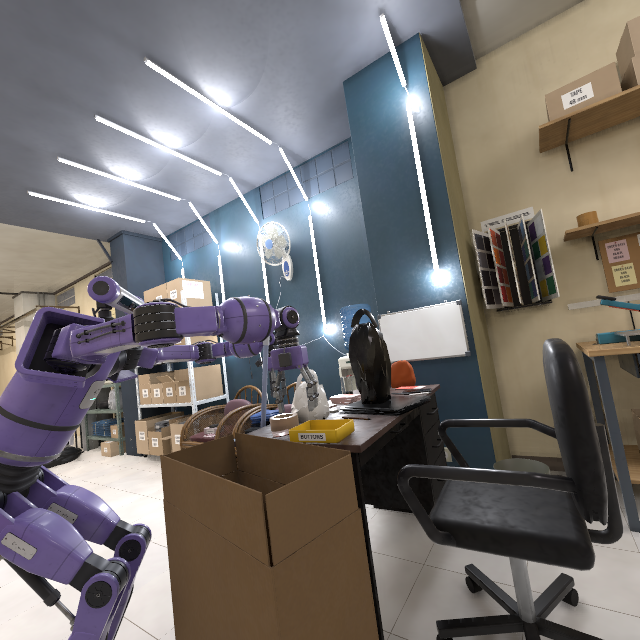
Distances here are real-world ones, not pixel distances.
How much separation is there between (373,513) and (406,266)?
1573mm

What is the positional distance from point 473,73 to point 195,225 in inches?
139.21

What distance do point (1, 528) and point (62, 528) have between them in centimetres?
13.6

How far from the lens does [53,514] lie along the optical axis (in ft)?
3.169

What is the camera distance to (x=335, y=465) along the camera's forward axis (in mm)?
740

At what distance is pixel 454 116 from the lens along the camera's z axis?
2.631 metres

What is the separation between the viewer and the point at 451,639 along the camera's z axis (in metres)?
1.070

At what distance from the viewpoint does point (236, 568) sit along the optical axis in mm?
685

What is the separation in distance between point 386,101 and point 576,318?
195.6 cm

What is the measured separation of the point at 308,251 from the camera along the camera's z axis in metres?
3.429

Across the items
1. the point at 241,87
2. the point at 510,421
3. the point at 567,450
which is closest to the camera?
the point at 567,450

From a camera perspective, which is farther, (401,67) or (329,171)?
(329,171)

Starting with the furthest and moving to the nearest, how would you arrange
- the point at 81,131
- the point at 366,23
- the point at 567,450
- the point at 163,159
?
the point at 163,159 > the point at 81,131 > the point at 366,23 > the point at 567,450

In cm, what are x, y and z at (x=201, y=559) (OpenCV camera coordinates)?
(-29.0, 58.5, 80.8)

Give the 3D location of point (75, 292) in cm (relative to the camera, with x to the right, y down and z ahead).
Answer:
(-493.0, -55.4, 666.6)

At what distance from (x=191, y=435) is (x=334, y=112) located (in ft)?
11.265

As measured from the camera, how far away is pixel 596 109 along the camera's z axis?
74.83 inches

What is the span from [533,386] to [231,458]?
2165mm

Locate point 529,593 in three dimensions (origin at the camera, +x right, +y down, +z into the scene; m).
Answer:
(0.665, 0.868, 1.050)

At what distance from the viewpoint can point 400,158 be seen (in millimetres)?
2236

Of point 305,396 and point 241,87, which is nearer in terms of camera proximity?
point 305,396

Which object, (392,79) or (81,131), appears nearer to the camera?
(392,79)

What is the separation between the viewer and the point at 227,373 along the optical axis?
13.527 ft
